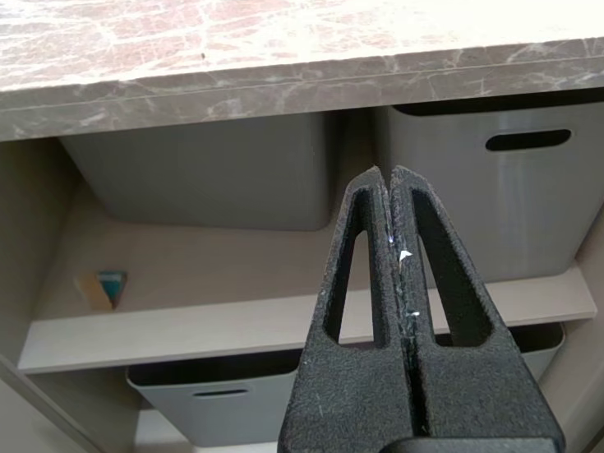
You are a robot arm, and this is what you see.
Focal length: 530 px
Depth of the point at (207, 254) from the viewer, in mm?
741mm.
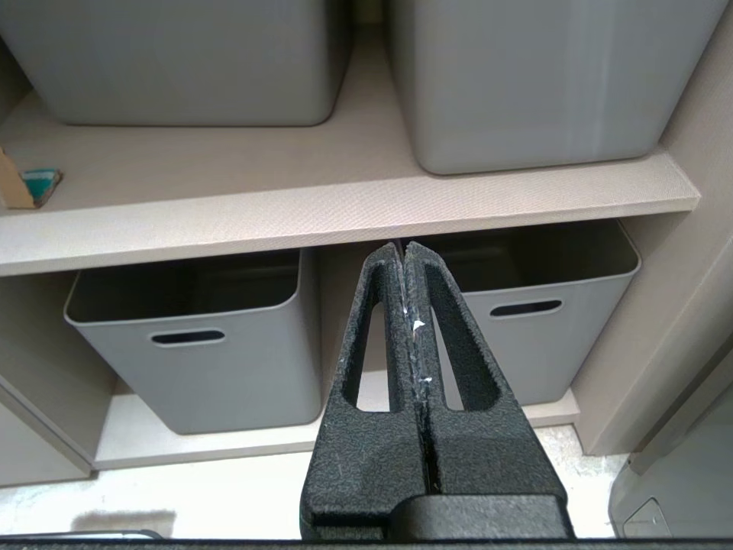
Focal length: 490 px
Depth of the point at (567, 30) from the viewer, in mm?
352mm.
